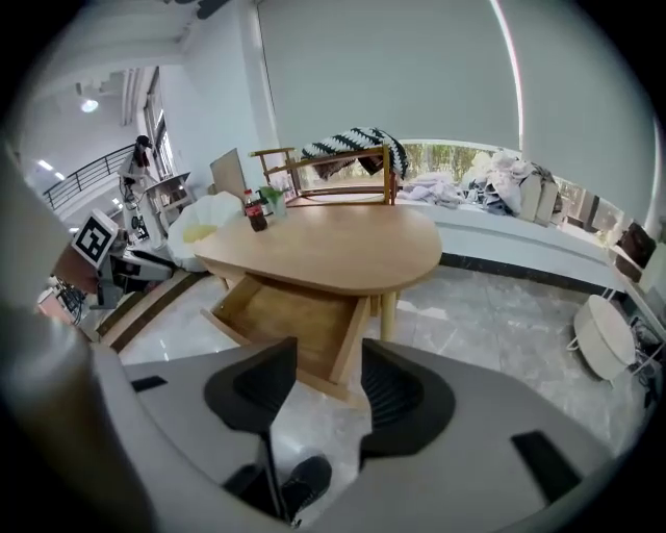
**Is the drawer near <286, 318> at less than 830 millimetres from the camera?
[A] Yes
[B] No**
A

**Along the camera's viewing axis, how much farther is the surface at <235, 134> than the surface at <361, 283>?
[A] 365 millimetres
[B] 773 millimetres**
B

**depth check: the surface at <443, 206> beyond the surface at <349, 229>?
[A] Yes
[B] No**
A

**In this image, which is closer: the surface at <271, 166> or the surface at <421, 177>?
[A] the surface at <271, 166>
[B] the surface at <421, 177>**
B

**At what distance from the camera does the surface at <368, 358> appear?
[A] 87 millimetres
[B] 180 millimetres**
A

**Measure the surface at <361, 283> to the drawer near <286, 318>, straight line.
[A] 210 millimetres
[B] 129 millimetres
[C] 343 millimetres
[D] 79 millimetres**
A

